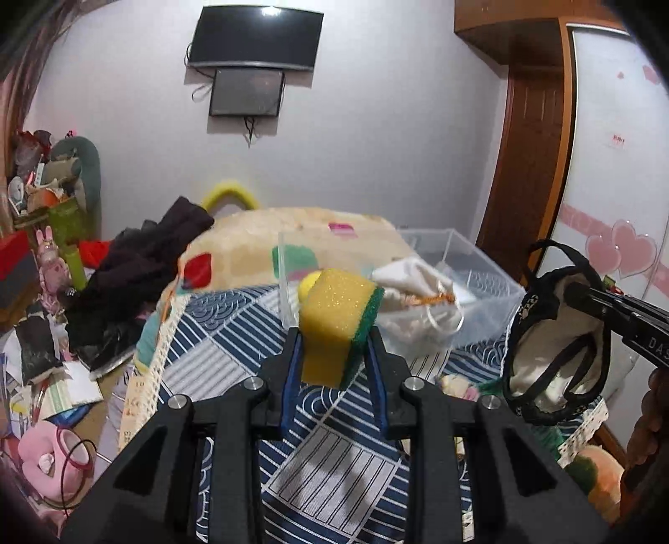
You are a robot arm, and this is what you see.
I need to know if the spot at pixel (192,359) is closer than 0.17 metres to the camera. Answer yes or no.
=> No
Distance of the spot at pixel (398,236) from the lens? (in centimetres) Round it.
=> 34 centimetres
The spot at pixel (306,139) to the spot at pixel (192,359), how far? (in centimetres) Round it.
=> 146 centimetres
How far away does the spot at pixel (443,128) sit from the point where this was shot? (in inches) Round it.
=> 63 inches
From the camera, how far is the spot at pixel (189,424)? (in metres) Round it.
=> 0.06 metres
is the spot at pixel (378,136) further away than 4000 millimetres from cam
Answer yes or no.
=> No
